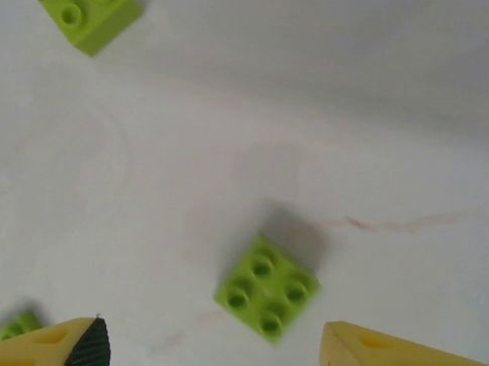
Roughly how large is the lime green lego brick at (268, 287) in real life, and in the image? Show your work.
Actual span ≈ 3.2 cm
Opposite edges: (242, 321), (290, 260)
Span in the image = √((290 − 242)² + (321 − 260)²) = 78 px
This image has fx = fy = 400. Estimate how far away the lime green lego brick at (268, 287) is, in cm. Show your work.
Distance from the camera = focal length × actual span / span in the image = 400 × 3.2 / 78 = 16.4 cm
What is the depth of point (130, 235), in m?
0.184
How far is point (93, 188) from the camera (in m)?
0.185
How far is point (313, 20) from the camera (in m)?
0.167
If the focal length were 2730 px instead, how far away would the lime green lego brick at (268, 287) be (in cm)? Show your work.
Distance from the camera = focal length × actual span / span in the image = 2730 × 3.2 / 78 = 112.0 cm
